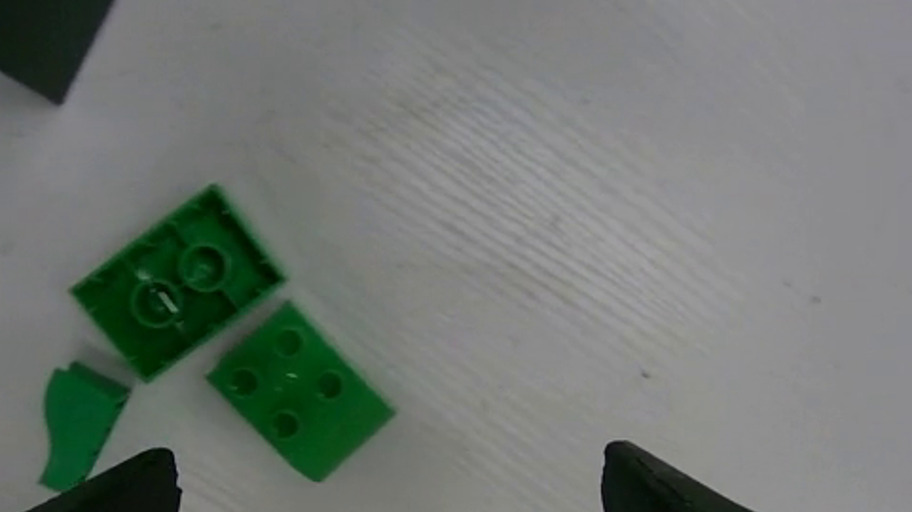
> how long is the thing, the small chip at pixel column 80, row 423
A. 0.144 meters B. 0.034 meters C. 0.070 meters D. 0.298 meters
B
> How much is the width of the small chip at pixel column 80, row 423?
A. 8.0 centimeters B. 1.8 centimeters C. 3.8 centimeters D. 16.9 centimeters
B
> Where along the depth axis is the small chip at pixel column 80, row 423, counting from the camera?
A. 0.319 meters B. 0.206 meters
B
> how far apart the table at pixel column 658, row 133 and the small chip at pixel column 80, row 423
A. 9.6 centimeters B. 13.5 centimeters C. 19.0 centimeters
C
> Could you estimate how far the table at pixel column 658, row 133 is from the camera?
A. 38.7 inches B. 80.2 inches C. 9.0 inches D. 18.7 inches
C
